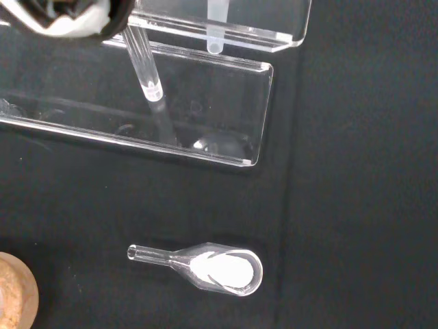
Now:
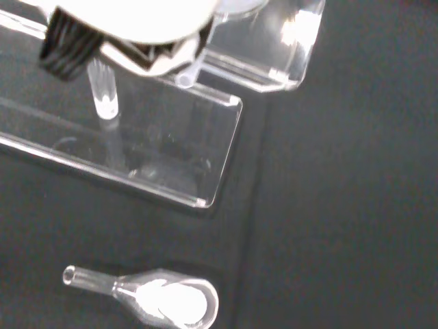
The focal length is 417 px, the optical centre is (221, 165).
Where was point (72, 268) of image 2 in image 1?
[134, 246]
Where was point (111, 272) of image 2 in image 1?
[166, 248]
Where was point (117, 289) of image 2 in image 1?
[173, 261]
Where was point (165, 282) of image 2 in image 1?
[213, 253]
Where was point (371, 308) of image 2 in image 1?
[412, 268]
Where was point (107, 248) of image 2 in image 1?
[161, 229]
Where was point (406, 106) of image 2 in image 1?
out of view
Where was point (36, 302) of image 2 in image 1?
[108, 278]
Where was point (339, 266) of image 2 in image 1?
[377, 231]
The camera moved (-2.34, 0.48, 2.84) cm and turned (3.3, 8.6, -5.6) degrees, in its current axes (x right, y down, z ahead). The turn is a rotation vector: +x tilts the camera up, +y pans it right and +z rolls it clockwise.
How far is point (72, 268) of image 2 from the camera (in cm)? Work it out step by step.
In image 1: (134, 246)
Lens distortion: small
Corrected for the turn = (134, 246) rotated by (-3.3, -8.6, 5.6) degrees = (55, 263)
Shift in x = 55 - 72 = -17 px
Pixels from centre = 55 - 221 = -166 px
Depth = (focal length · move right - pixels from centre · move ahead) / shift = (417 · (-2.34) - (-166) · 2.84) / (-17) = (-975.78 - (-471.44)) / (-17) = -504.34 / (-17) = 29.7 cm
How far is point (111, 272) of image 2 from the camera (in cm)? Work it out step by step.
In image 1: (166, 248)
Lens distortion: small
Corrected for the turn = (166, 248) rotated by (-3.3, -8.6, 5.6) degrees = (90, 267)
Shift in x = 90 - 111 = -21 px
Pixels from centre = 90 - 221 = -131 px
Depth = (focal length · move right - pixels from centre · move ahead) / shift = (417 · (-2.34) - (-131) · 2.84) / (-21) = (-975.78 - (-372.04)) / (-21) = -603.74 / (-21) = 28.7 cm
